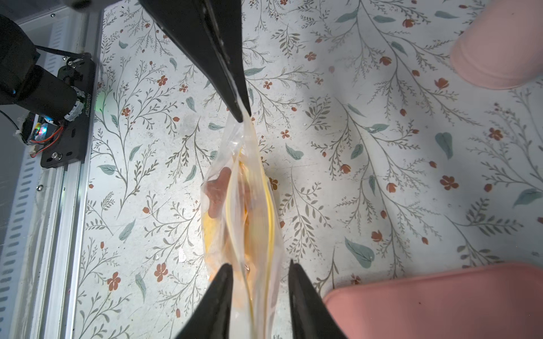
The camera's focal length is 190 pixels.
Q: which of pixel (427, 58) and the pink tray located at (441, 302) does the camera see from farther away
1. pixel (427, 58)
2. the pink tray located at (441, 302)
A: 1
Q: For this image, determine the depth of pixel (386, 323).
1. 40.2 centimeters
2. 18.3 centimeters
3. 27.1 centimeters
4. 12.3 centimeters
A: 2
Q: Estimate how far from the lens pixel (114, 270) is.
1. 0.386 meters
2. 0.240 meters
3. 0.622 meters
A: 2
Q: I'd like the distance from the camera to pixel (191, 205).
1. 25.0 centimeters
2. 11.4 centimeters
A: 1
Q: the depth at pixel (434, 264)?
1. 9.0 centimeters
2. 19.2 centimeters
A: 2
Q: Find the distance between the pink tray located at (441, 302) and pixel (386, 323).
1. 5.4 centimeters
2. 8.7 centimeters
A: 1
